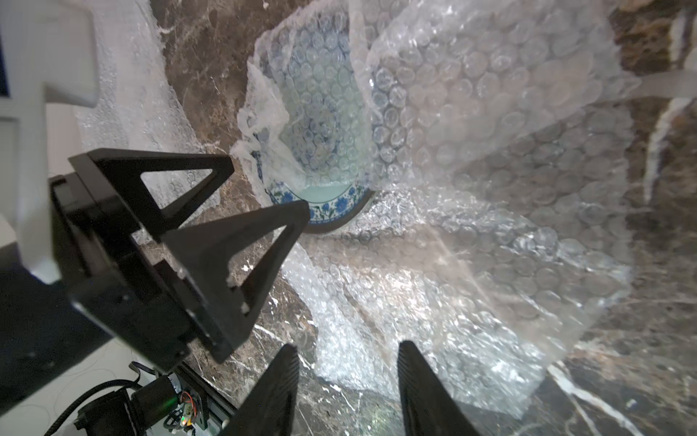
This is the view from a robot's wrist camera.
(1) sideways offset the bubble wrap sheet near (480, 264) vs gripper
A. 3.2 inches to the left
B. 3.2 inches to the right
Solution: B
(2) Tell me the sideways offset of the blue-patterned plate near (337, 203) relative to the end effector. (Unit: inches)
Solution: 0.4 inches to the left
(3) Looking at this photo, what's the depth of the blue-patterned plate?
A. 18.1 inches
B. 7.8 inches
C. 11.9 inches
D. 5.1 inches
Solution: B
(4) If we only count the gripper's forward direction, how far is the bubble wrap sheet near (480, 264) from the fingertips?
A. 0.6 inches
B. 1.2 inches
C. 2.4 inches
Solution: C
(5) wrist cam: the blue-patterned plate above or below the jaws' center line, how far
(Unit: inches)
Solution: 0.3 inches up
